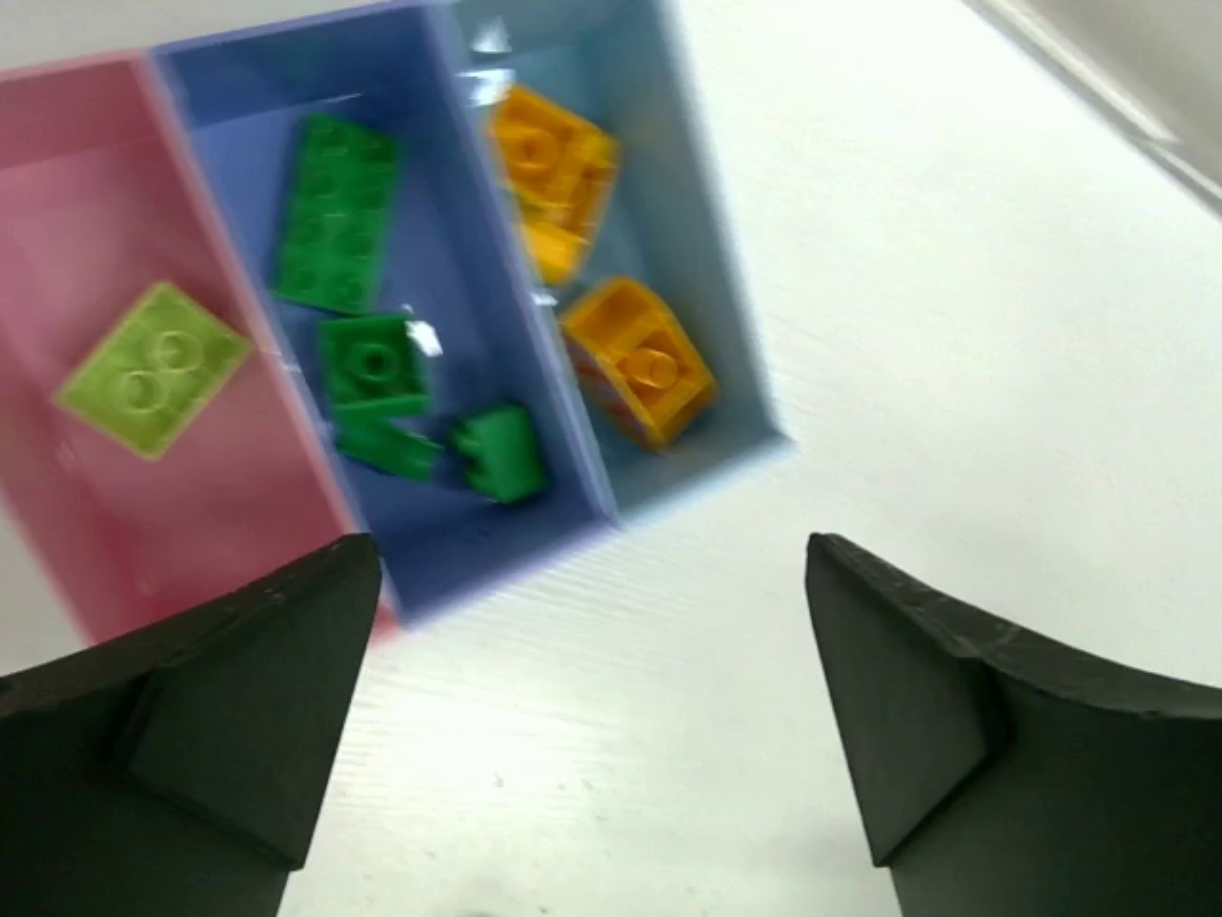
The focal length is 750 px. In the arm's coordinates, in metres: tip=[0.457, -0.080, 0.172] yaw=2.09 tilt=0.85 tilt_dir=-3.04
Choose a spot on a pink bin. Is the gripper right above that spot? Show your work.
Pink bin: pixel (107, 214)
Where the gripper would land: (435, 465)
Offset right in the image: about -0.100 m
Offset up in the image: about 0.087 m
Image right, in the arm's axes = (cos(yaw), sin(yaw)) = (cos(2.09), sin(2.09)) = (-0.496, 0.868)
Image up, in the arm's axes = (-sin(yaw), cos(yaw)) = (-0.868, -0.496)
Move = offset right * image right + offset up * image up = -0.100 * (-0.496, 0.868) + 0.087 * (-0.868, -0.496) = (-0.026, -0.130) m
Goal = tip + move = (0.457, -0.080) + (-0.026, -0.130) = (0.431, -0.210) m
Length of the move = sqrt((-0.026)^2 + (-0.130)^2) = 0.133 m
Lined up (within 0.02 m)? 0.133 >= 0.02, so no
